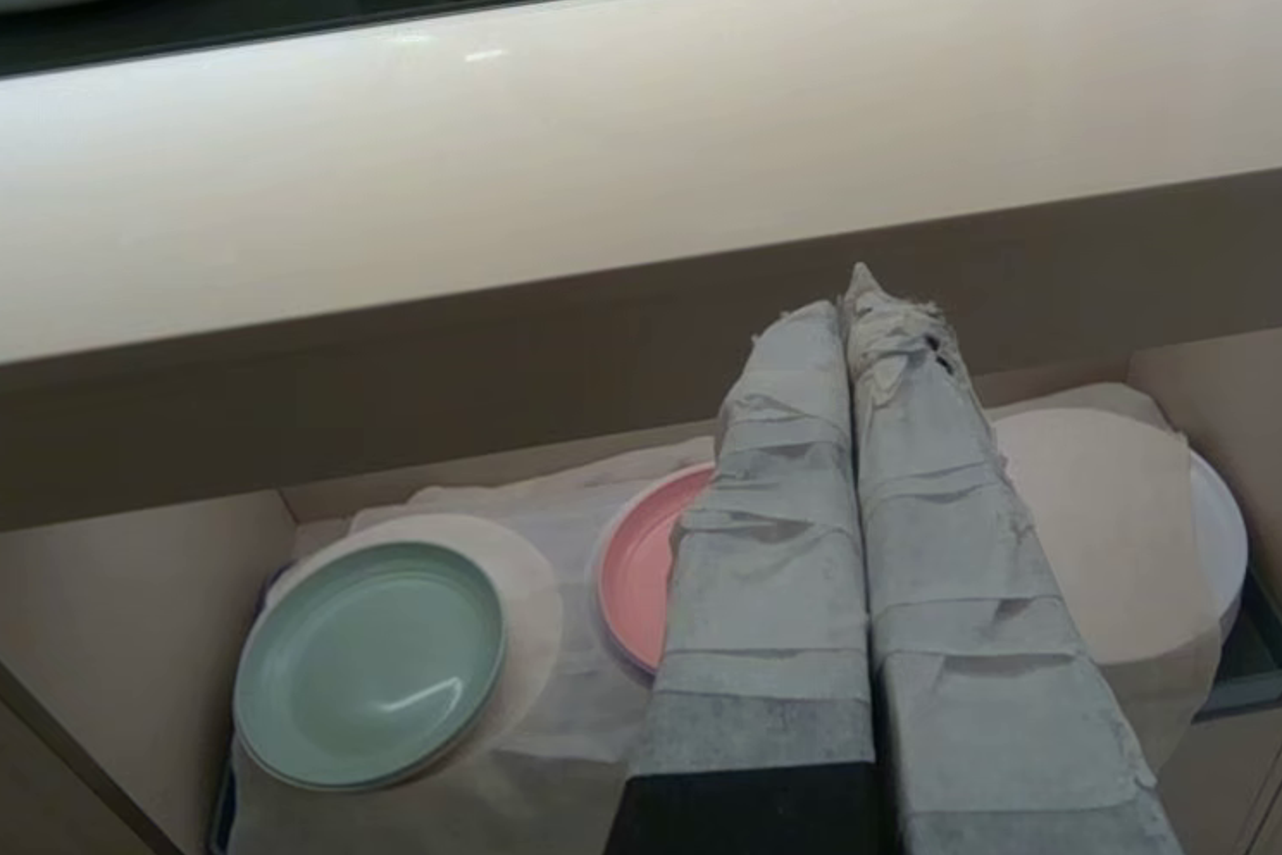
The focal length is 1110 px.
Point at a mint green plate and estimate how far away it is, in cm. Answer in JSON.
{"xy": [371, 664], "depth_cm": 78.3}
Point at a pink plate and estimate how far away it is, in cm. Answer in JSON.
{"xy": [638, 538], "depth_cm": 84.1}
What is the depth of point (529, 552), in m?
0.86
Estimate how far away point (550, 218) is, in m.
0.46
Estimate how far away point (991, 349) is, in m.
0.49
